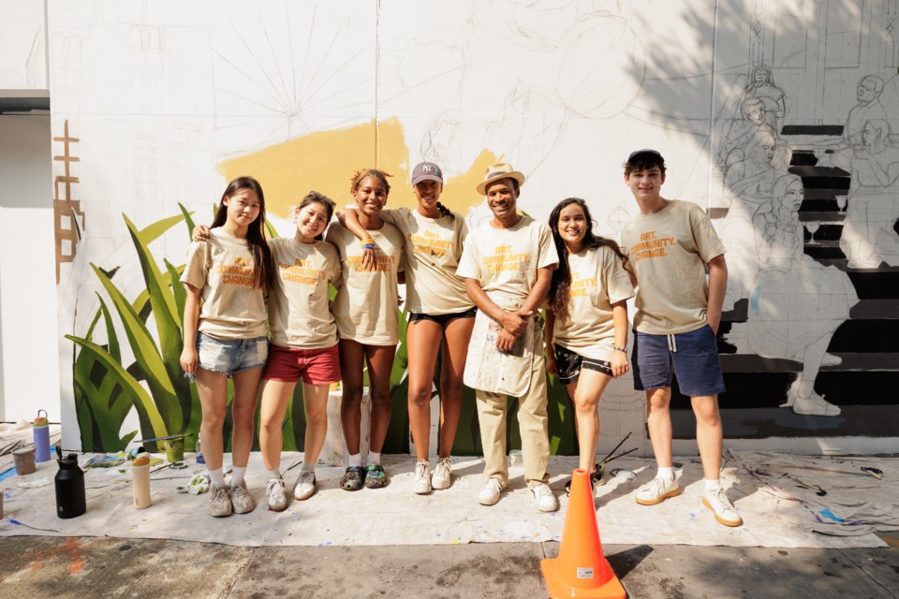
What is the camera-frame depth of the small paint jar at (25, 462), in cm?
371.1
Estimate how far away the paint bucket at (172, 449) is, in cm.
391.8
